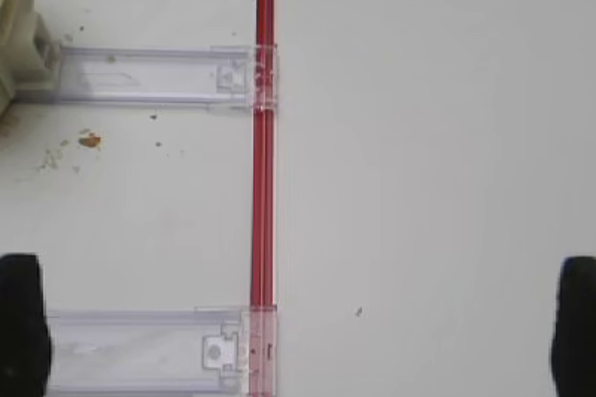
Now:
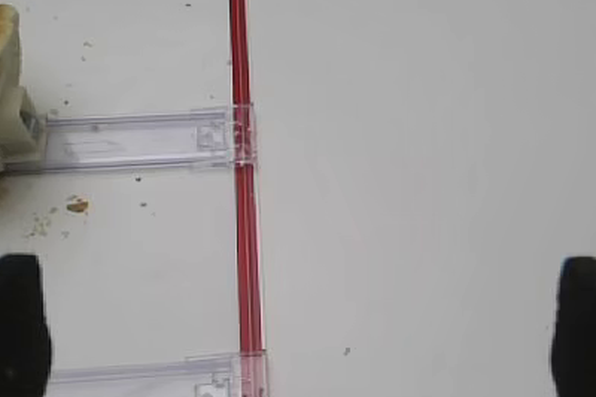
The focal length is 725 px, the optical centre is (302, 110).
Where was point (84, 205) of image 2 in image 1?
[96, 140]
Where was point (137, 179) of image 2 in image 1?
[153, 117]
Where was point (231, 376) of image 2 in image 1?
[240, 330]
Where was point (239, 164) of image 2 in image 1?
[259, 109]
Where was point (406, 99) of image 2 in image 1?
[438, 51]
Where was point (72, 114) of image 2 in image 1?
[87, 42]
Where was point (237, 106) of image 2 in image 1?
[260, 47]
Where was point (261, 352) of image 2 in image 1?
[272, 308]
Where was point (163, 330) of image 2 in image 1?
[173, 276]
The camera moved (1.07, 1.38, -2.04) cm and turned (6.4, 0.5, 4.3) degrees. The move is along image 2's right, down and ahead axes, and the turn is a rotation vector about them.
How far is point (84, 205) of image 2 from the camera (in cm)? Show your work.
Match in image 1: (96, 140)
Lens distortion: small
With the camera's turn undone = (96, 140) rotated by (-6.4, -0.5, -4.3) degrees = (93, 238)
Shift in y = 238 − 205 = 33 px
Pixels from centre = 238 − 110 = 128 px
Depth = (focal length × move down − pixels from centre × move ahead) ÷ shift = (725 × 1.38 − 128 × (-2.04)) ÷ 33 = (1000.5 − (-261.12)) ÷ 33 = 1261.62 ÷ 33 = 38.2 cm
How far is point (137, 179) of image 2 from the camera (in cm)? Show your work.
Match in image 1: (153, 117)
Lens distortion: small
With the camera's turn undone = (153, 117) rotated by (-6.4, -0.5, -4.3) degrees = (149, 210)
Shift in y = 210 − 179 = 31 px
Pixels from centre = 210 − 110 = 100 px
Depth = (focal length × move down − pixels from centre × move ahead) ÷ shift = (725 × 1.38 − 100 × (-2.04)) ÷ 31 = (1000.5 − (-204)) ÷ 31 = 1204.5 ÷ 31 = 38.9 cm
